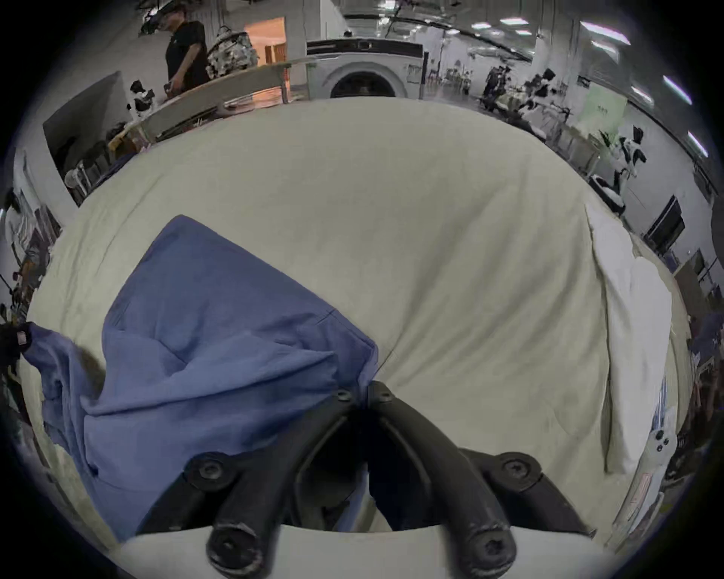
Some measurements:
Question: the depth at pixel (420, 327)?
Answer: That's 12.2 cm.

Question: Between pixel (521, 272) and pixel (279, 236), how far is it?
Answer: Around 19.6 cm, point to point.

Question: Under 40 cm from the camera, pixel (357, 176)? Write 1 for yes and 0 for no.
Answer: 1

